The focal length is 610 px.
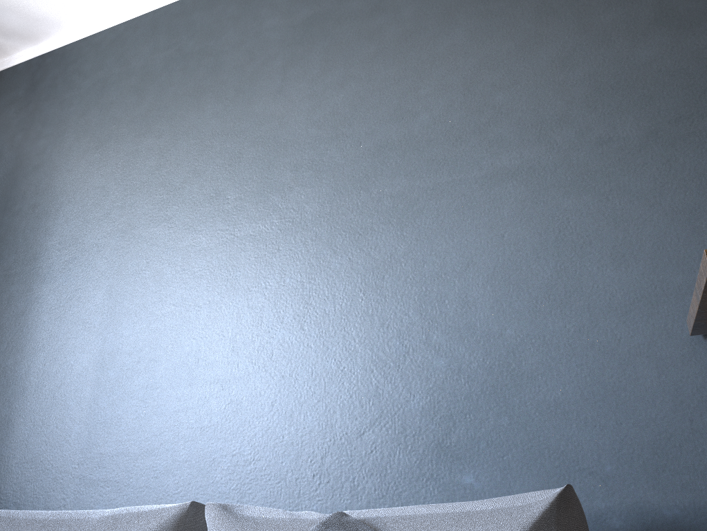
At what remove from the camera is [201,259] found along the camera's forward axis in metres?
2.18

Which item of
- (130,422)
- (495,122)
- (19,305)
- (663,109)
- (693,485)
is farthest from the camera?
(19,305)

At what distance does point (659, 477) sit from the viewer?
1.39 meters

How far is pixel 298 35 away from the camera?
2.40 meters

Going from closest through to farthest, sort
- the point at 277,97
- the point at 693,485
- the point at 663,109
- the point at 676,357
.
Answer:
the point at 693,485
the point at 676,357
the point at 663,109
the point at 277,97

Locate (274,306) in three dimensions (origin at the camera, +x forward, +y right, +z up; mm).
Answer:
(1985, -254, -132)

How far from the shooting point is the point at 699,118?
5.44ft

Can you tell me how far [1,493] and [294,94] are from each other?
69.9 inches

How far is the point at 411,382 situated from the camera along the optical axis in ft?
5.61

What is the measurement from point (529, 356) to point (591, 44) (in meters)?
0.98

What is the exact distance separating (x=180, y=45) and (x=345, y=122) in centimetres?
101

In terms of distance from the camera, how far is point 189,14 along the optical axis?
273 cm

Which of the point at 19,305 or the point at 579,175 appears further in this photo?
the point at 19,305

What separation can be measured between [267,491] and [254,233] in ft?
2.79

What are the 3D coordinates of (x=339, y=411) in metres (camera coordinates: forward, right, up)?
(1.76, -0.04, -0.42)

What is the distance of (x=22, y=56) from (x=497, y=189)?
8.65ft

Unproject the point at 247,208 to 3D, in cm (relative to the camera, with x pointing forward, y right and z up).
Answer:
(219, -38, 20)

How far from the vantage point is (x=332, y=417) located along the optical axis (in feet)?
5.79

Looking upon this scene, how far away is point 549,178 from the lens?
177 cm

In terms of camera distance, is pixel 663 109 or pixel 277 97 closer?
pixel 663 109

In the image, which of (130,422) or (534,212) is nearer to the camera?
(534,212)

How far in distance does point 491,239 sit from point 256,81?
1.19 meters

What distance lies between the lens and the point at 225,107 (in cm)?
242
